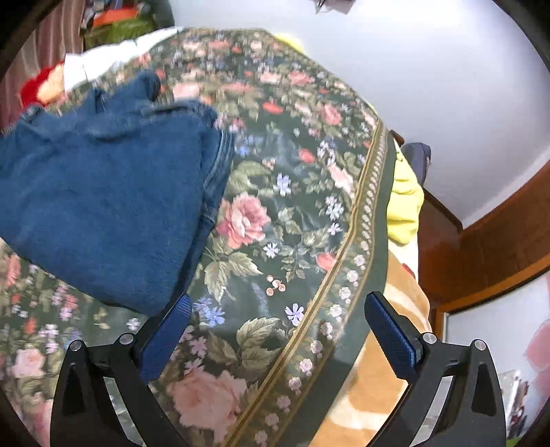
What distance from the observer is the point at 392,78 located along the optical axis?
890 millimetres

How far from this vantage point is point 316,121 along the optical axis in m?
0.297

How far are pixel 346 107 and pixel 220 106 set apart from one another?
0.898 ft

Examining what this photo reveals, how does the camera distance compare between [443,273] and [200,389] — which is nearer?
[200,389]

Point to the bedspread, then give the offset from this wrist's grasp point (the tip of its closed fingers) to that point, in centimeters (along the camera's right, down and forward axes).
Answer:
(292,206), offset (1.5, -6.2, 8.8)

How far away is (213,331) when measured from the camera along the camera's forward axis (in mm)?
145

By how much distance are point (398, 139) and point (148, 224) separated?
0.847m

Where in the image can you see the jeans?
[103,206]

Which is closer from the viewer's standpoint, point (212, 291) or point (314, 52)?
point (212, 291)

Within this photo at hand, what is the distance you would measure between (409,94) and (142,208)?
148.3 cm

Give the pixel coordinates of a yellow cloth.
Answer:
(406, 199)

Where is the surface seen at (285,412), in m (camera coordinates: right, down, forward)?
(0.007, 0.146, 0.124)

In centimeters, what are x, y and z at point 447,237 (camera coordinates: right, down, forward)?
(151.5, 4.8, 142.3)

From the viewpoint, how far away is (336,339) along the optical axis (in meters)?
0.164

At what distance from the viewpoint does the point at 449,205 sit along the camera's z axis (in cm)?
143.2

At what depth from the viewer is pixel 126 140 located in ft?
0.639

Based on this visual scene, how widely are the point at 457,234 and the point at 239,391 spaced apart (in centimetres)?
227.7

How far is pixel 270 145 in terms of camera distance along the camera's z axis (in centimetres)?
23.4

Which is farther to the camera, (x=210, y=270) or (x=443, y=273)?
(x=443, y=273)

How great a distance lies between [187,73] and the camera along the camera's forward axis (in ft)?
1.110
